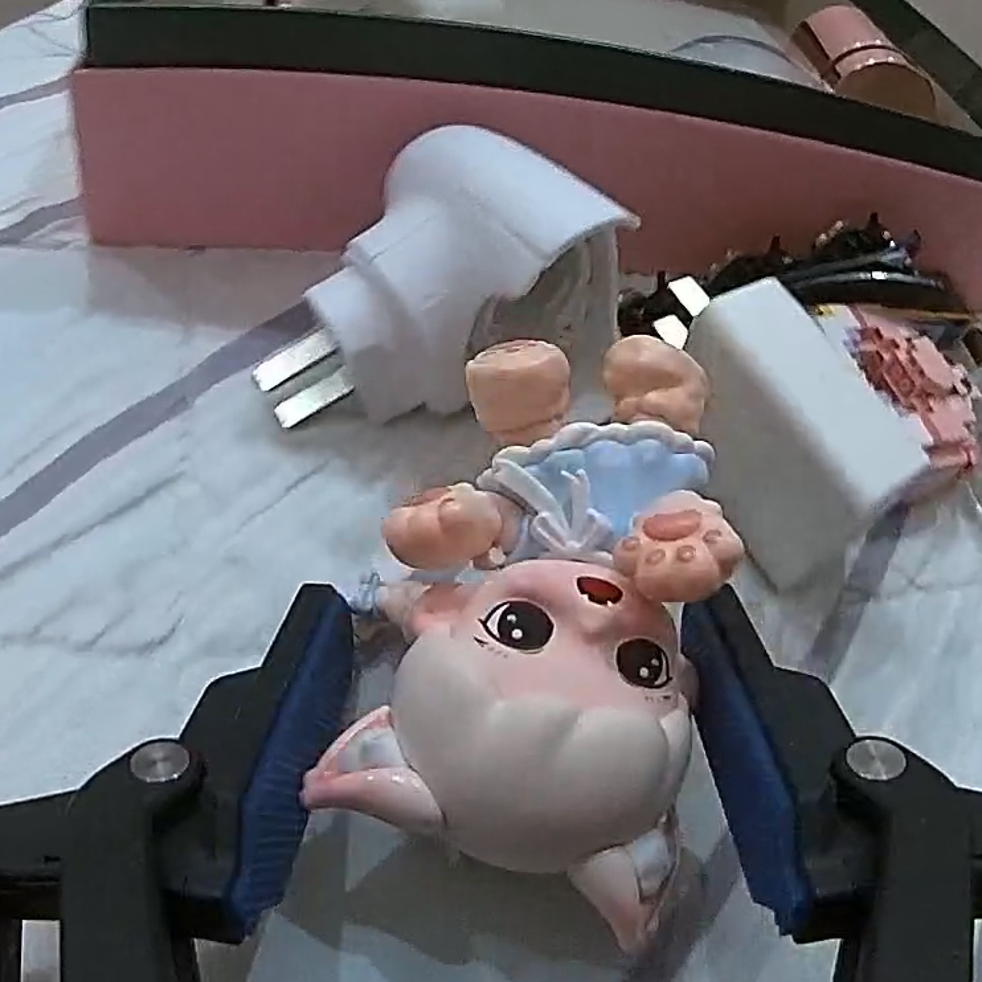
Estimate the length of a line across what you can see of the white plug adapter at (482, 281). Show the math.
Real size ≈ 5.5 cm
Endpoints: (392, 417), (559, 166)
Size in pixels = √((559 − 392)² + (417 − 166)²) = 301 px
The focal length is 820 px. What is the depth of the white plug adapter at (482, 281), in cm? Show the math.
Depth = focal length × real size ÷ size in pixels = 820 × 5.5 ÷ 301 = 15.0 cm
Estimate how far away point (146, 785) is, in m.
0.069
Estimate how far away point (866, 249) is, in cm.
19.7
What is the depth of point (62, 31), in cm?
23.3
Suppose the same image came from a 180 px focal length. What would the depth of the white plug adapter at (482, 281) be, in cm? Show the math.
Depth = focal length × real size ÷ size in pixels = 180 × 5.5 ÷ 301 = 3.3 cm
